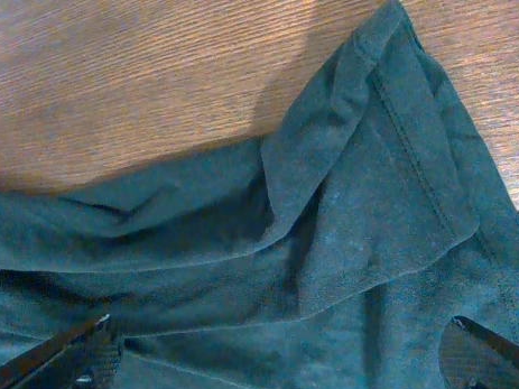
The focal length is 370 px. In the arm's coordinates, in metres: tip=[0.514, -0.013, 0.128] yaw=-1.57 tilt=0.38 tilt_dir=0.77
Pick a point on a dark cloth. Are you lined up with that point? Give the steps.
Dark cloth: pixel (284, 257)
Spot straight below the gripper: (334, 233)
Offset right in the picture ≈ -0.034 m
Offset up in the picture ≈ -0.023 m
Picture right, in the arm's axes = (cos(yaw), sin(yaw)) = (cos(-1.57), sin(-1.57)) = (0.001, -1.000)
Picture up, in the arm's axes = (-sin(yaw), cos(yaw)) = (1.000, 0.001)
Move = offset right × picture right + offset up × picture up = -0.034 × (0.001, -1.000) + (-0.023) × (1.000, 0.001) = (-0.023, 0.034) m
Goal = tip + move = (0.514, -0.013) + (-0.023, 0.034) = (0.491, 0.021) m
Distance to move = √((-0.023)² + 0.034²) = 0.041 m
Lined up (within 0.02 m)? 0.041 ≥ 0.02, so no
